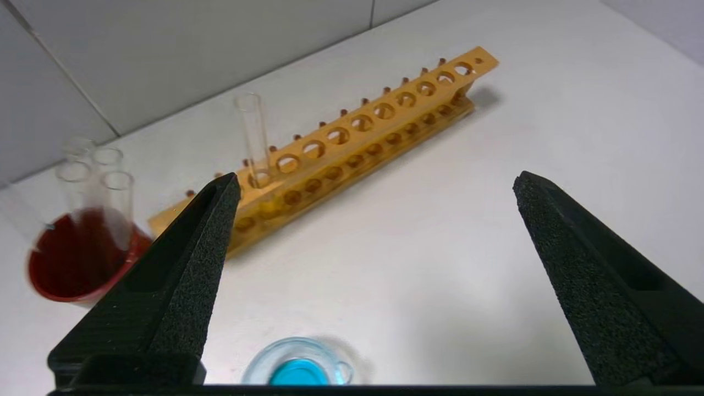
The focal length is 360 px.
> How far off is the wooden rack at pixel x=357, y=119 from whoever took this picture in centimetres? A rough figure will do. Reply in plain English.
The camera is 37 centimetres from the wooden rack at pixel x=357, y=119.
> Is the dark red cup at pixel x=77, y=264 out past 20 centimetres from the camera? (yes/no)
yes
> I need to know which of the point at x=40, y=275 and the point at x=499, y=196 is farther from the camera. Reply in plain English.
It would be the point at x=499, y=196.
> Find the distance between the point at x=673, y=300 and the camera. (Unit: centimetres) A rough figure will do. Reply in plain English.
It's about 7 centimetres away.
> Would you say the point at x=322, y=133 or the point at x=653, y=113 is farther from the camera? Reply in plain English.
The point at x=653, y=113 is farther.
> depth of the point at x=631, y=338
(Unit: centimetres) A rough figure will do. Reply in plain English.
Around 7 centimetres.
